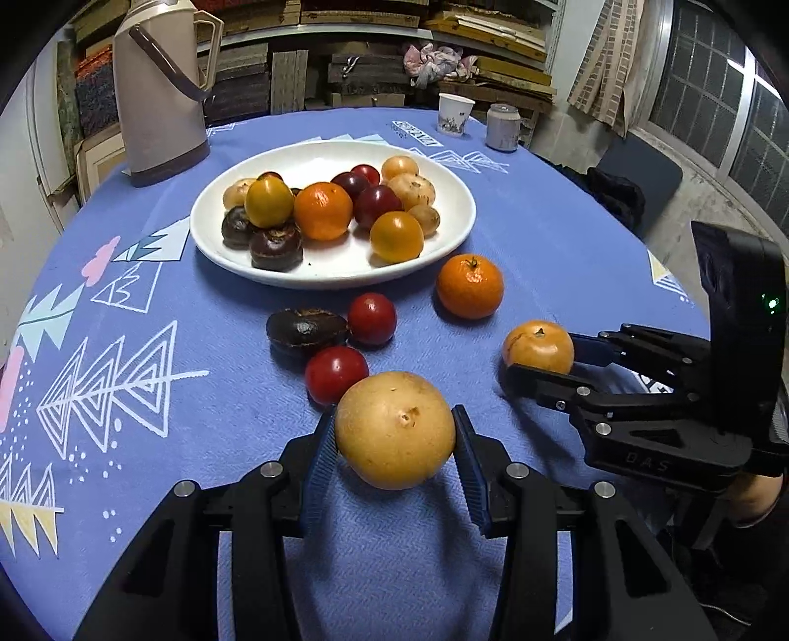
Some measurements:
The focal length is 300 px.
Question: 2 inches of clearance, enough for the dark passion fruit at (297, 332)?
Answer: yes

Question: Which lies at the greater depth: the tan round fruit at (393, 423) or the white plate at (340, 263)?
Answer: the white plate

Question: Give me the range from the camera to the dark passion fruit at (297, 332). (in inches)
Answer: around 6 inches

